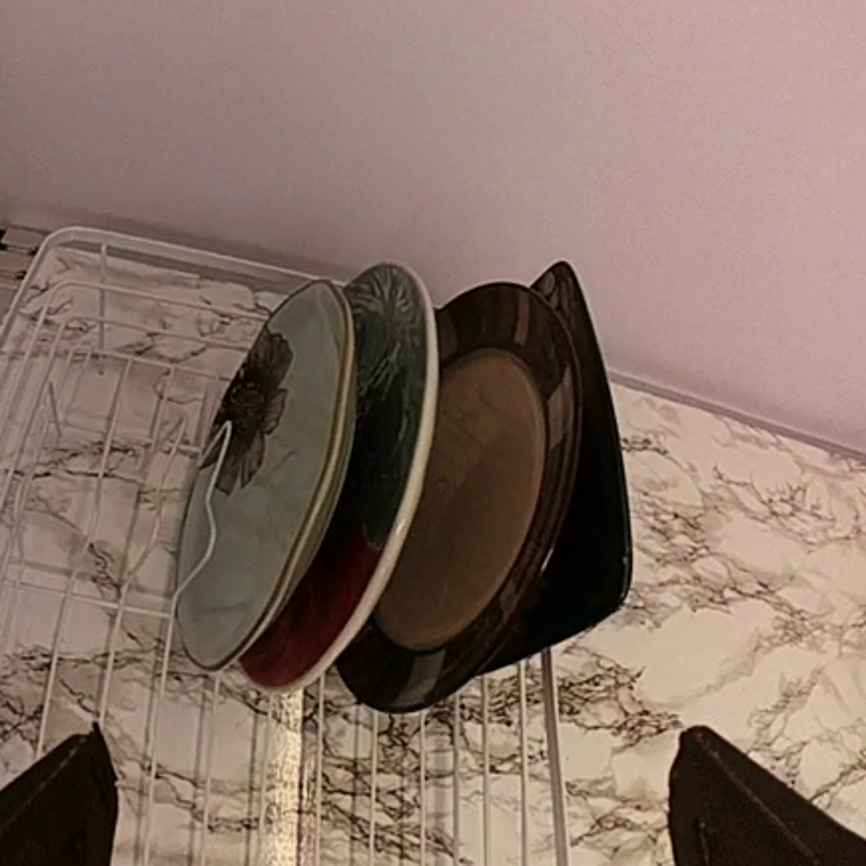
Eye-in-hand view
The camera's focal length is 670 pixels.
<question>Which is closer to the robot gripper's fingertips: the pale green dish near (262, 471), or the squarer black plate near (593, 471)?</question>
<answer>squarer black plate</answer>
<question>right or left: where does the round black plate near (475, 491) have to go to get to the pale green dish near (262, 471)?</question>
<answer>left</answer>
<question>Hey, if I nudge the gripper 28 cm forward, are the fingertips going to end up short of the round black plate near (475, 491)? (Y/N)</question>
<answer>N</answer>
